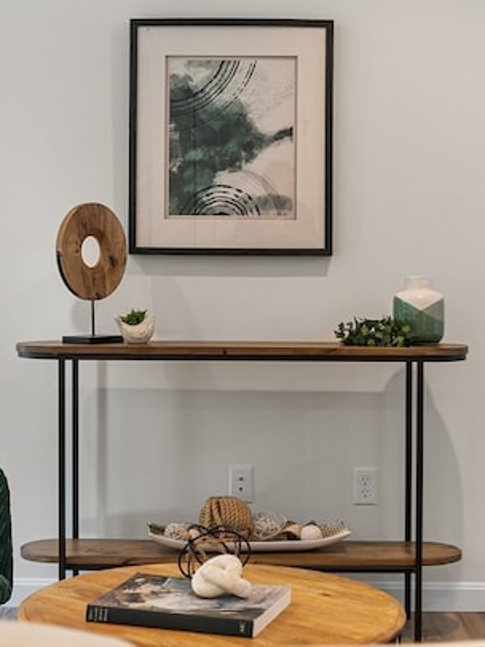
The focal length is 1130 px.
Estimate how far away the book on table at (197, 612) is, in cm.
210.9
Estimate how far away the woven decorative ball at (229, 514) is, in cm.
335.7
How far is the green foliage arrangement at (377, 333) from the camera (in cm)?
333.4
